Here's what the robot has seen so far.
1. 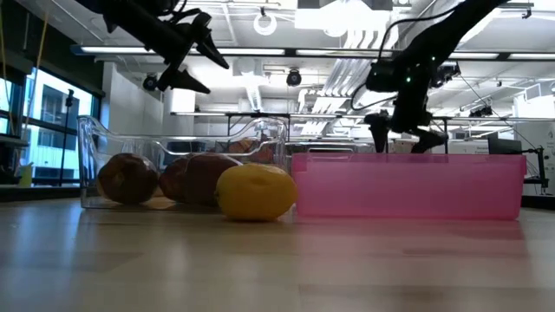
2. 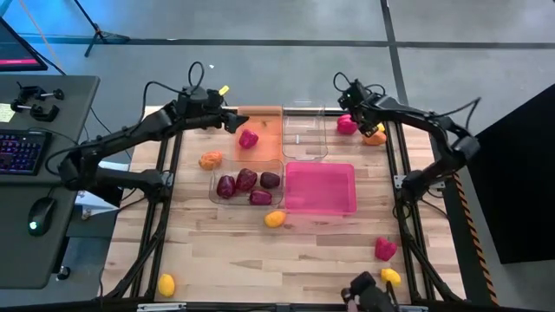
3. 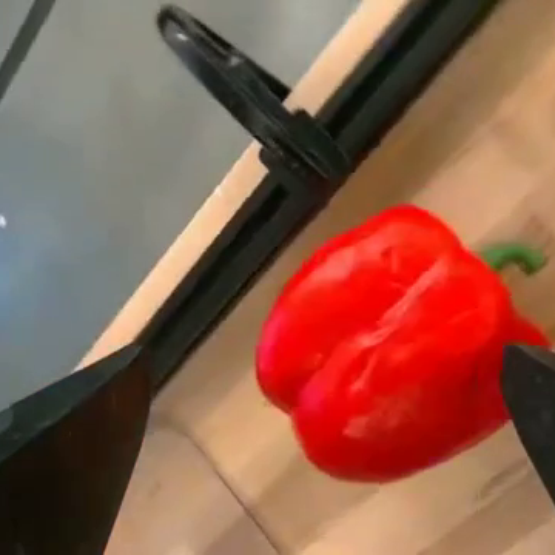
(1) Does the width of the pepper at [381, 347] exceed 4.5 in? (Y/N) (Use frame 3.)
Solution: N.
